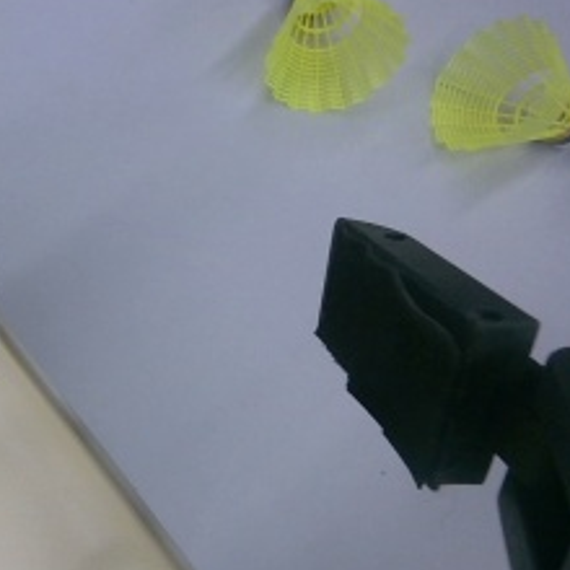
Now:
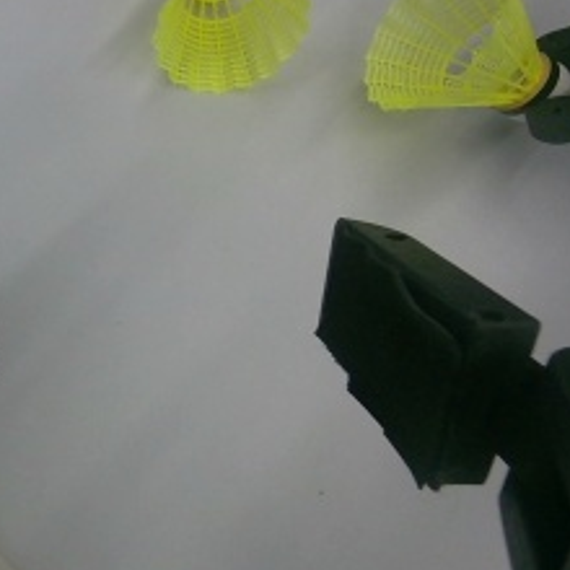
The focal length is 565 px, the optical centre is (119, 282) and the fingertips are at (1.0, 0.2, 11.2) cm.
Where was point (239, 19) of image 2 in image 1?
[338, 50]
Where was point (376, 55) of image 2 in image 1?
[438, 100]
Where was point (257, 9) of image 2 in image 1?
[356, 42]
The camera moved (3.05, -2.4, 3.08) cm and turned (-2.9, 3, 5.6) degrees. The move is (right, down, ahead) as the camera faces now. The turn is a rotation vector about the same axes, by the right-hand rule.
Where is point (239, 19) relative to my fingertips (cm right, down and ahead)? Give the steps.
Match in image 1: (338, 50)
Lens distortion: small
With the camera's turn undone = (338, 50) rotated by (2.9, -3, -5.6) degrees = (284, 1)
Parallax in x = 284 − 239 = 45 px
Pixels from centre = 284 − 119 = 165 px
Depth = (focal length × move right − pixels from centre × move ahead) / parallax = (565 × 3.05 − 165 × 3.08) / 45 = (1723.25 − 508.2) / 45 = 1215.05 / 45 = 27.0 cm
Right of the camera ≈ 5.8 cm
Down from the camera ≈ -12.7 cm
Offset = (right, down, depth) − fingertips = (5.8, -12.7, 27.0) − (1.0, 0.2, 11.2) = (4.8, -12.9, 15.8) cm
Between the fingers? no
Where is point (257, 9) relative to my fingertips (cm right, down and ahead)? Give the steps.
Match in image 1: (356, 42)
Lens distortion: small
With the camera's turn undone = (356, 42) rotated by (2.9, -3, -5.6) degrees = (301, -8)
Parallax in x = 301 − 257 = 44 px
Pixels from centre = 301 − 119 = 182 px
Depth = (focal length × move right − pixels from centre × move ahead) / parallax = (565 × 3.05 − 182 × 3.08) / 44 = (1723.25 − 560.56) / 44 = 1162.69 / 44 = 26.4 cm
Right of the camera ≈ 6.5 cm
Down from the camera ≈ -12.9 cm
Offset = (right, down, depth) − fingertips = (6.5, -12.9, 26.4) − (1.0, 0.2, 11.2) = (5.5, -13.1, 15.2) cm
Between the fingers? no
